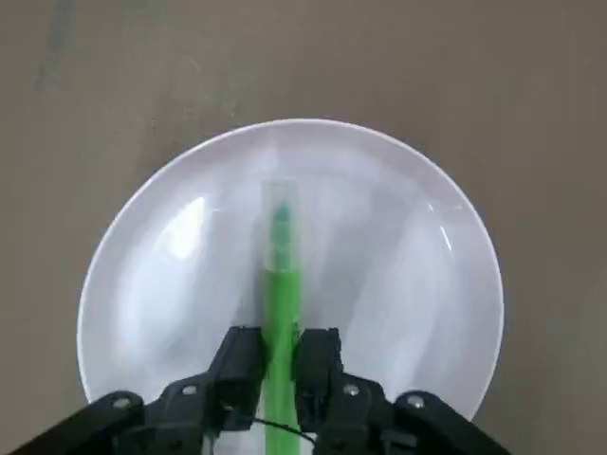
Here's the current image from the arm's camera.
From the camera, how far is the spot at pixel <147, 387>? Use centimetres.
16.3

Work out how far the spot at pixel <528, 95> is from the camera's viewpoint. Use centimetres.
17.3

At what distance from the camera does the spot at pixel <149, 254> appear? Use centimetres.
15.4

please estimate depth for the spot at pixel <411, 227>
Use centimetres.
16.5

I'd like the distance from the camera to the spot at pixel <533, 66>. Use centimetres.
17.1

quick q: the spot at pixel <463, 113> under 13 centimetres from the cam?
no

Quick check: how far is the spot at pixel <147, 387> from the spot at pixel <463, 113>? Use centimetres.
19.1

